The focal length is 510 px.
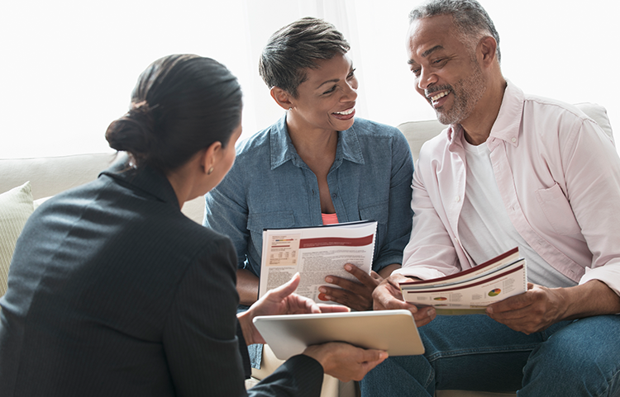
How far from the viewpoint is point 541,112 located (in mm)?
1419

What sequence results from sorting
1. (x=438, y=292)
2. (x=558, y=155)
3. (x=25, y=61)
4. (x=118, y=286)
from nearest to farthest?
(x=118, y=286), (x=438, y=292), (x=558, y=155), (x=25, y=61)

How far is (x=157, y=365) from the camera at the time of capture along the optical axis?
0.75 meters

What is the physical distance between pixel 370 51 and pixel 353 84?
113cm

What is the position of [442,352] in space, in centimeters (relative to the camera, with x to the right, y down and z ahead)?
(34, 39, 129)

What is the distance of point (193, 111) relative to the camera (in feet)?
2.70

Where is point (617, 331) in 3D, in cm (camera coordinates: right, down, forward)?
(67, 29, 110)

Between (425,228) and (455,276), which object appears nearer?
(455,276)

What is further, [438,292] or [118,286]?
[438,292]

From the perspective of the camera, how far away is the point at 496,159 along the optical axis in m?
1.48

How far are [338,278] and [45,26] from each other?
1923mm

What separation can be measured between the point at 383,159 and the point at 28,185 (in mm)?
1252

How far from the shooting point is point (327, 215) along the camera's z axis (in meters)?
1.71

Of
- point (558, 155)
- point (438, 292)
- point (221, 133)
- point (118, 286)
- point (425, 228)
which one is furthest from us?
point (425, 228)

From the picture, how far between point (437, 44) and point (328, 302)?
83 cm

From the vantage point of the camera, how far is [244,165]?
168 centimetres

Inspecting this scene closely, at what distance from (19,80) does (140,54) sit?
21.9 inches

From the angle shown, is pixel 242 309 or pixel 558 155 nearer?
pixel 558 155

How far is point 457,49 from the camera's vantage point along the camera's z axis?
59.2 inches

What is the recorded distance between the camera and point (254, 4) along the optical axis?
255cm

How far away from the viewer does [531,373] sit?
1.15m

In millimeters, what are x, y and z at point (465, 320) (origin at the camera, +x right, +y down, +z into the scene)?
(423, 332, 1377)

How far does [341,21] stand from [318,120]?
1.22 meters
